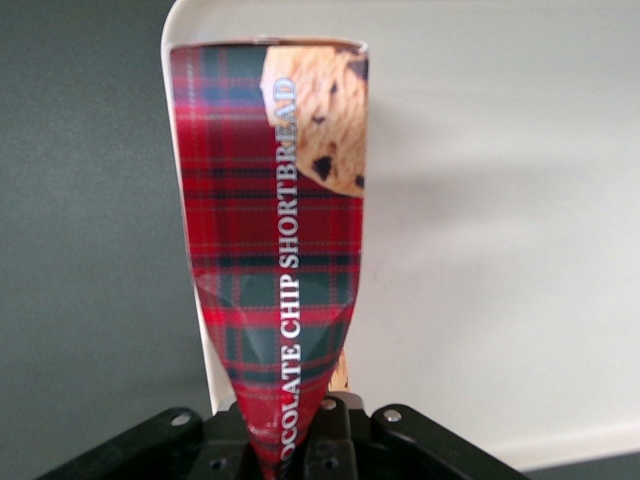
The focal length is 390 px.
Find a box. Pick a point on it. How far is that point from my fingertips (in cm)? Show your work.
Where the fingertips would meet: at (294, 369), depth ~ 16.3 cm
Box: at (275, 230), depth ~ 7.6 cm
Ahead = object depth - fingertip depth = 7.6 - 16.3 = -8.7 cm
Right of the fingertips ~ 0.3 cm
Down from the fingertips ~ -5.5 cm
Distance = sqrt(ahead**2 + right**2 + down**2) = sqrt((-8.7)**2 + 0.3**2 + (-5.5)**2) = 10.3 cm
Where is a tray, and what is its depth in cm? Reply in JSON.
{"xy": [500, 251], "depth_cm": 22.6}
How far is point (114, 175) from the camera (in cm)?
19.1
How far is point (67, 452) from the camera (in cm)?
21.6
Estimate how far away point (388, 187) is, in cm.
20.8
